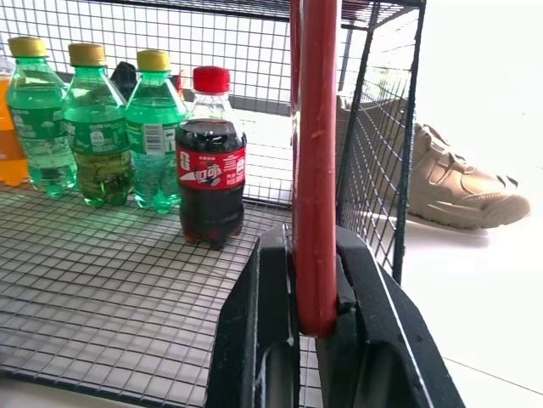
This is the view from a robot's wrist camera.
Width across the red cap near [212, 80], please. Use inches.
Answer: 1 in
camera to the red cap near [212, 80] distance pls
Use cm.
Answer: 26 cm
